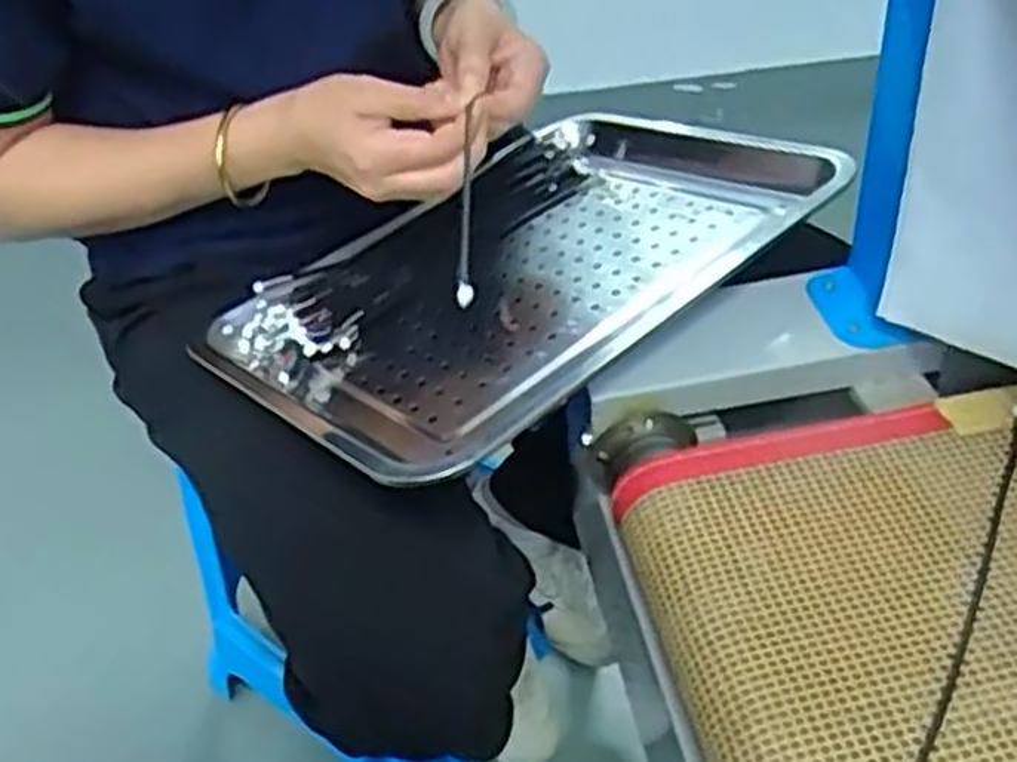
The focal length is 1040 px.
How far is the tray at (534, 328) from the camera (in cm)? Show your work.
Edges: (319, 446), (825, 147)
True size ≈ 39.6 cm
Apparent size = √((825 − 319)² + (446 − 147)²) = 588 px
Depth = focal length × true size / apparent size = 1040 × 39.6 / 588 = 70.0 cm
